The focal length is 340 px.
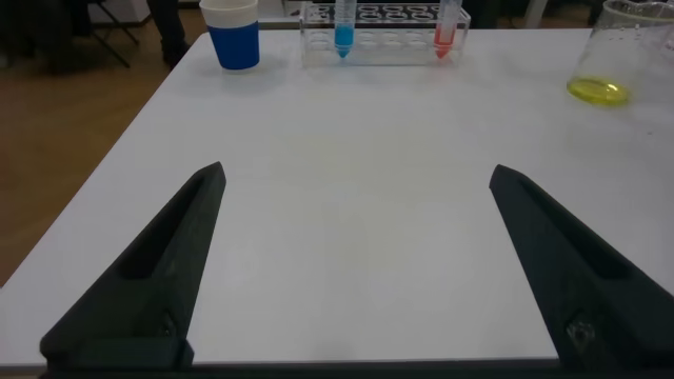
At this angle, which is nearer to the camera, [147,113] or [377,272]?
[377,272]

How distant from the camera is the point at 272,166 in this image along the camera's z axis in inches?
13.62

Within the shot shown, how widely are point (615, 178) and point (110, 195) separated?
0.489 meters

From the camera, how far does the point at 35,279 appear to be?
0.252 m

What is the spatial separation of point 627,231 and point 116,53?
262.5 cm

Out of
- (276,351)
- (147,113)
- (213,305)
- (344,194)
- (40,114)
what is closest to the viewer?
(276,351)

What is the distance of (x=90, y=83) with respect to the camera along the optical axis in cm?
203.2

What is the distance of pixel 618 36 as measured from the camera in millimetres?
378

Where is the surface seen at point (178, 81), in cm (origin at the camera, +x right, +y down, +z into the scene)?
(-21.7, -15.2, 48.1)

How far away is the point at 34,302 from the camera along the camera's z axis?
0.783 feet

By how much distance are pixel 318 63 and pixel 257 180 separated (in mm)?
262

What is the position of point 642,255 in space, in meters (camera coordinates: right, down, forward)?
(0.247, 0.053, 0.266)

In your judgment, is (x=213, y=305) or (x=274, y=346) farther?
(x=213, y=305)

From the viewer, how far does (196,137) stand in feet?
1.260

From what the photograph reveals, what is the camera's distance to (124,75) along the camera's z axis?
6.923 ft

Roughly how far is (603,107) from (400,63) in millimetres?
270

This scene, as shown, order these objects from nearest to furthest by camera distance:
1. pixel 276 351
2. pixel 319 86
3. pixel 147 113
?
1. pixel 276 351
2. pixel 147 113
3. pixel 319 86

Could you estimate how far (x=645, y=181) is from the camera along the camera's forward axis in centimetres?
32.8

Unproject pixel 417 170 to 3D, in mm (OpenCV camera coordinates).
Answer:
(87, -18, 341)

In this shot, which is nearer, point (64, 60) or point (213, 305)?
point (213, 305)

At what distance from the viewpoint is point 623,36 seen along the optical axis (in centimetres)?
37.6

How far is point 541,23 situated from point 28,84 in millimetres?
3619

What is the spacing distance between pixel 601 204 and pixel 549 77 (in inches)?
10.34
